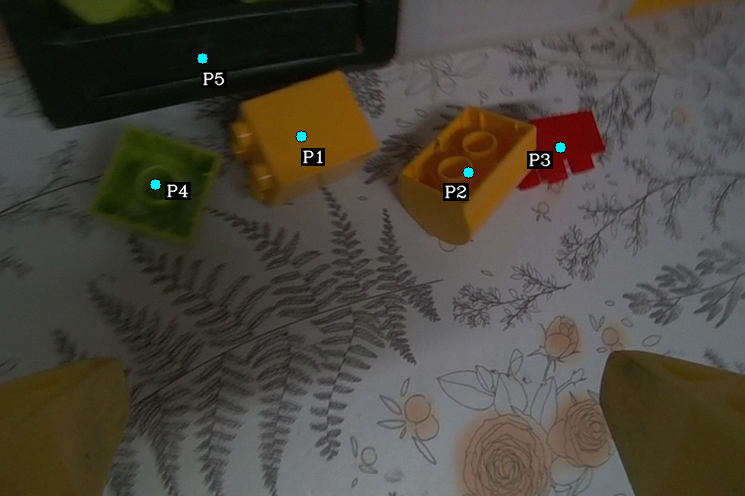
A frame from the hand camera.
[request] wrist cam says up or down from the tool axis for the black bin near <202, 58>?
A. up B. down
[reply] A. up
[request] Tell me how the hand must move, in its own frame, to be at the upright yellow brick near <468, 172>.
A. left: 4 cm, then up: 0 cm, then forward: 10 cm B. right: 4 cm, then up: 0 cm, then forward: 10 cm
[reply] B. right: 4 cm, then up: 0 cm, then forward: 10 cm
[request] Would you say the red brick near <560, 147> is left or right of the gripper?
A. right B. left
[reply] A. right
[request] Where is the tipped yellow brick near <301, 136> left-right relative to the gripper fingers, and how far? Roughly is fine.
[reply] left: 2 cm
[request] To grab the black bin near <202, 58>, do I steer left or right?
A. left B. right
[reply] A. left
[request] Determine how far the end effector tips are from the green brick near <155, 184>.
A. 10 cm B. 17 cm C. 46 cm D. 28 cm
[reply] A. 10 cm
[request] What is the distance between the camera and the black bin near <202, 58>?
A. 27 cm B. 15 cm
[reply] B. 15 cm
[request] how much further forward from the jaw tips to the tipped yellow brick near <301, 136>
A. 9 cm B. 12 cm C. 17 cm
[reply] A. 9 cm
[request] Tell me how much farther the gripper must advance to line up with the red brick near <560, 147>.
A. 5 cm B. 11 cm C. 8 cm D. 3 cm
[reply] B. 11 cm
